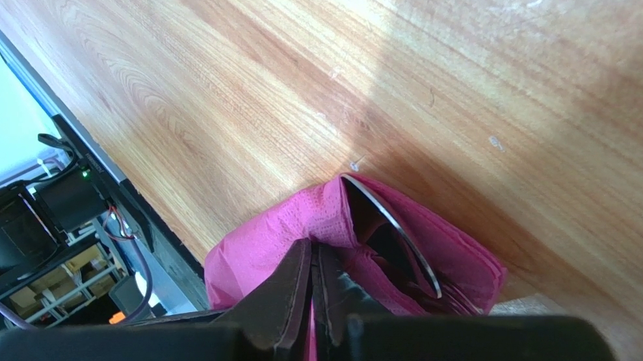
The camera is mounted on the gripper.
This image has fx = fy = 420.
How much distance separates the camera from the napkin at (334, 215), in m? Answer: It's about 0.125 meters away.
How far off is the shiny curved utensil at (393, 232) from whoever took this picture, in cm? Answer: 11.5 centimeters, roughly.
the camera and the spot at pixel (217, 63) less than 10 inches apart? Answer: Yes
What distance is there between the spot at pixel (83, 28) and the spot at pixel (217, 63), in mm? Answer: Looks like 149 millimeters.
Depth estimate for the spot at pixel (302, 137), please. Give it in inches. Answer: Roughly 5.1 inches from the viewpoint.
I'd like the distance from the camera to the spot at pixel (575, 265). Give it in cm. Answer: Depth: 8.1 centimeters.
